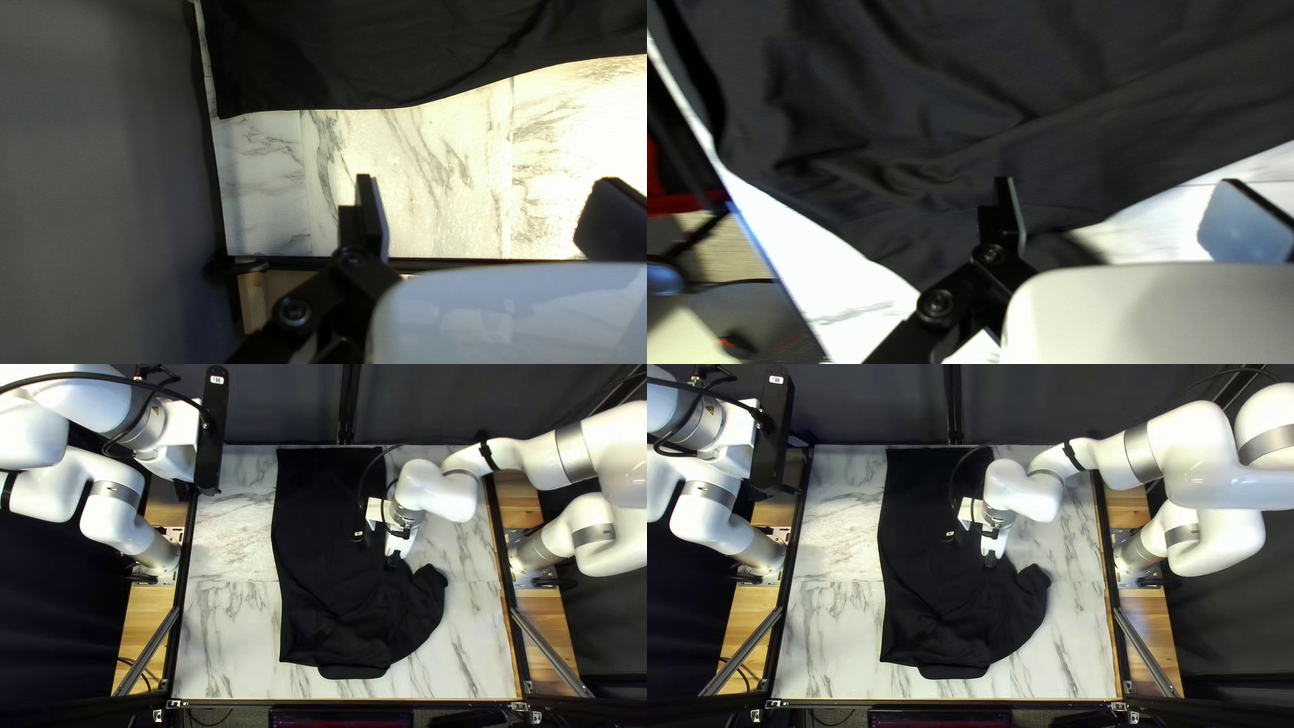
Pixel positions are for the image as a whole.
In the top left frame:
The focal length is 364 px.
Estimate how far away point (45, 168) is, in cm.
37.3
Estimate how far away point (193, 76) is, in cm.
59.6
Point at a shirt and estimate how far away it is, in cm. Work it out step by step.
Pixel: (404, 61)
Opposite edges: (210, 58), (589, 58)
Span in pixels = 589 − 210 = 379 px
Actual span ≈ 53.6 cm
Depth = focal length × actual span ÷ span in pixels = 364 × 53.6 ÷ 379 = 51.5 cm
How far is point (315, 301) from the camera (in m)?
0.095
